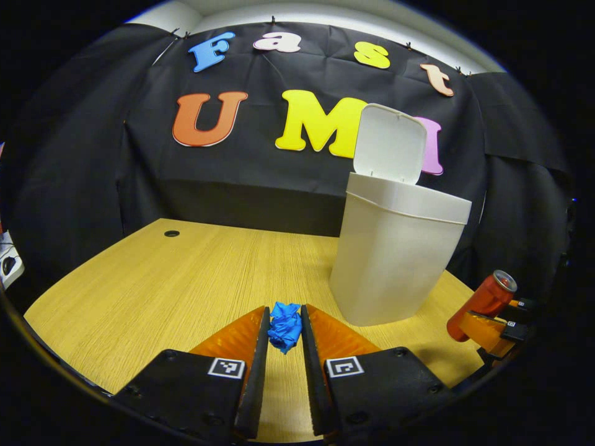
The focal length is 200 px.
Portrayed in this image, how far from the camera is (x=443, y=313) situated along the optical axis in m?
0.31

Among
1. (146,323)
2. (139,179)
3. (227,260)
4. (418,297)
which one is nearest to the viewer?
(146,323)

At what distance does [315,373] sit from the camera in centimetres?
6.2

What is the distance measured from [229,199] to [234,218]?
81 mm

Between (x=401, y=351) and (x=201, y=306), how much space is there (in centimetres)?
31.5

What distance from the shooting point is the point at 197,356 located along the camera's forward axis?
60 mm

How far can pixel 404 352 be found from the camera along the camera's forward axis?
63mm

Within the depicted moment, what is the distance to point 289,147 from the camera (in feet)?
2.13

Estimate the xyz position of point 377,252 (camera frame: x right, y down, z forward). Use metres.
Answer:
(0.109, 0.045, 0.253)

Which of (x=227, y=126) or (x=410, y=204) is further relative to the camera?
(x=227, y=126)

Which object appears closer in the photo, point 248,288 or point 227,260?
point 248,288

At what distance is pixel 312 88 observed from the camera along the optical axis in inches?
23.27

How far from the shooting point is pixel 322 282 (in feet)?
1.42

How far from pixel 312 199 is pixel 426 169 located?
18.63 inches

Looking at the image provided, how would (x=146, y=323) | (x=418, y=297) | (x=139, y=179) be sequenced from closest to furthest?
(x=146, y=323) → (x=418, y=297) → (x=139, y=179)

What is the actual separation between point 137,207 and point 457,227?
1005mm

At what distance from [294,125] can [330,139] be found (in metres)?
0.14

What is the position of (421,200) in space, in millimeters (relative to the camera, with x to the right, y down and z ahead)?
(159, -33, 216)

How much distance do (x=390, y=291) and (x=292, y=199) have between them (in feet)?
1.65

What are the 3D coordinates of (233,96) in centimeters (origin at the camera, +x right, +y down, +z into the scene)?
(-23.4, -55.0, 58.5)

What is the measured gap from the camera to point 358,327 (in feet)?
0.96

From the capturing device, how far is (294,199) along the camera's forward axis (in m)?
0.70
